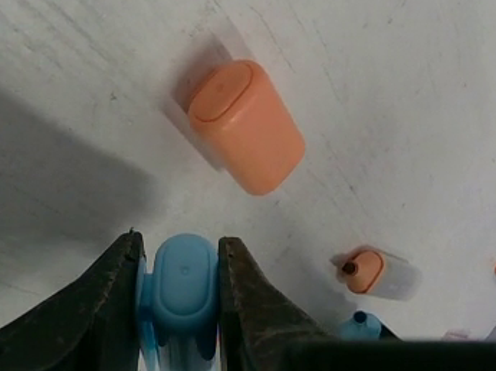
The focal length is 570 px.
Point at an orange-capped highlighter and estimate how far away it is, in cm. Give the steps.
Location: (236, 111)
Endpoints: (217, 153), (281, 99)
Span in the image = sqrt((281 - 217)^2 + (153 - 99)^2) = 84 px
Real span: about 2.2 cm
Distance from the camera = focal length * real span / span in the image = 570 * 2.2 / 84 = 14.9 cm
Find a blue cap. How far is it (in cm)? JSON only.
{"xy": [176, 295], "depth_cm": 11.6}
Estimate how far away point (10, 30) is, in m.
0.109
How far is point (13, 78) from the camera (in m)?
0.114
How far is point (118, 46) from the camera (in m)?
0.127
